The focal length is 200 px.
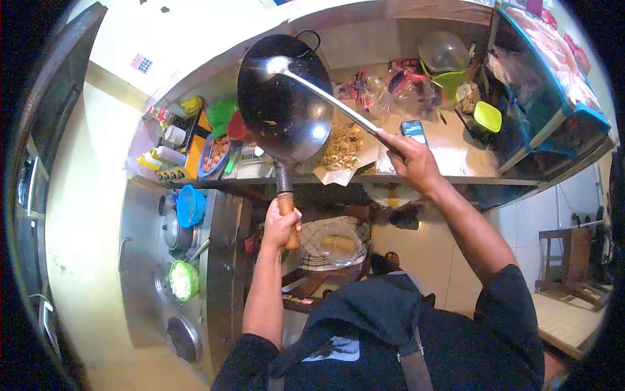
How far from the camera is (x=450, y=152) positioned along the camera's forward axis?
562 mm

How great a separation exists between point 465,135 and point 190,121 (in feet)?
4.25

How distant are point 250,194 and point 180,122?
62.6 cm

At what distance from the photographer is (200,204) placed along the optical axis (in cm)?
93.1

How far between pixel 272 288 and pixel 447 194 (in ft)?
1.31

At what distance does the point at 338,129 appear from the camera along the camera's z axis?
2.375 feet

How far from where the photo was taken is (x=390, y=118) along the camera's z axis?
25.50 inches

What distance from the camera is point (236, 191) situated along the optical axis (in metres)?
1.06

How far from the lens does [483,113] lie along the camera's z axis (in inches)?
16.67

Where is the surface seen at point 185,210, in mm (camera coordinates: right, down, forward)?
(-725, 76, 915)

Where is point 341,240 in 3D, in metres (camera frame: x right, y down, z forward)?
(0.109, 0.215, 0.973)

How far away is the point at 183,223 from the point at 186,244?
12.9cm

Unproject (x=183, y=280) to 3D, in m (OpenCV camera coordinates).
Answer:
(-0.705, 0.436, 0.800)

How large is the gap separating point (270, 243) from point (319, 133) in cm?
36.1

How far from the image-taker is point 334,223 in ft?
3.30

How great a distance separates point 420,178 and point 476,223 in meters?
0.13

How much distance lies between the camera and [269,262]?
0.42m

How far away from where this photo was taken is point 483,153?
51.8 centimetres
